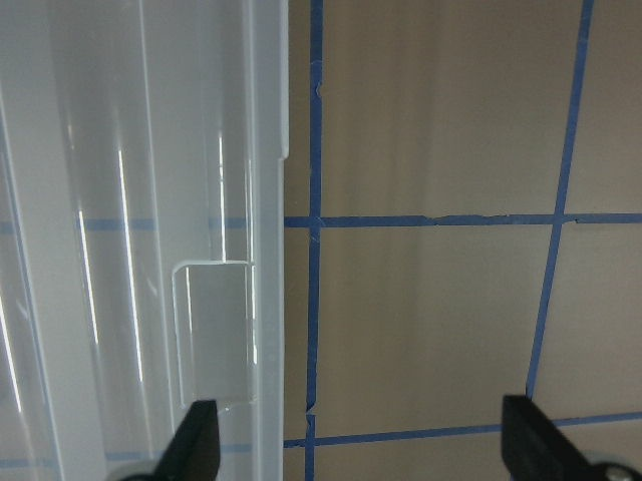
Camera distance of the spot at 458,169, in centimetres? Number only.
42.3
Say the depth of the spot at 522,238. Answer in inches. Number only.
17.8
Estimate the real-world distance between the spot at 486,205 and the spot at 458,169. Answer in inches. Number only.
1.8
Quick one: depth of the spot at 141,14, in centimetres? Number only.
35.5
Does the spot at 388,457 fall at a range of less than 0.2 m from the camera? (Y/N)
N.
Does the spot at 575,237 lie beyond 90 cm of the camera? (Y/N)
N.
